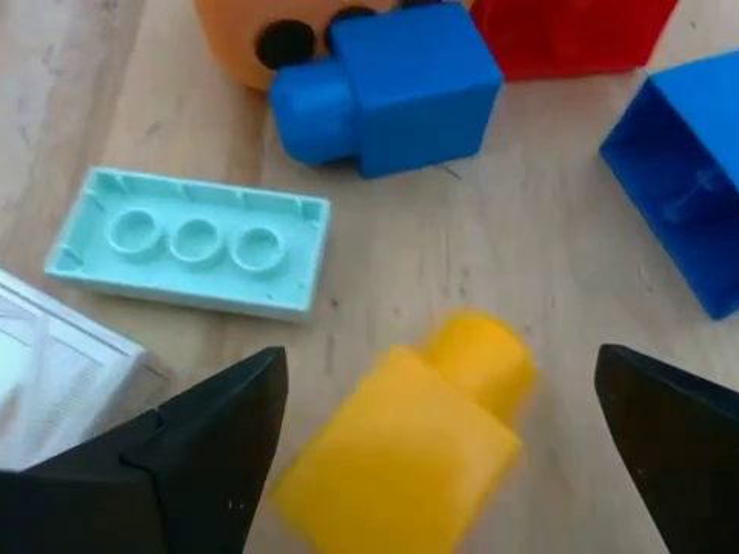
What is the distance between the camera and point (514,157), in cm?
approx. 15 cm

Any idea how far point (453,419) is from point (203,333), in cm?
approx. 7 cm

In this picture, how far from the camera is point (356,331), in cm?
approx. 13 cm

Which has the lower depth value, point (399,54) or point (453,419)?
point (453,419)

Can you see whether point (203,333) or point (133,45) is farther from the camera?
point (133,45)

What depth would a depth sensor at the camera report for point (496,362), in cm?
approx. 10 cm

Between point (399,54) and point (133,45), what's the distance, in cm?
approx. 10 cm

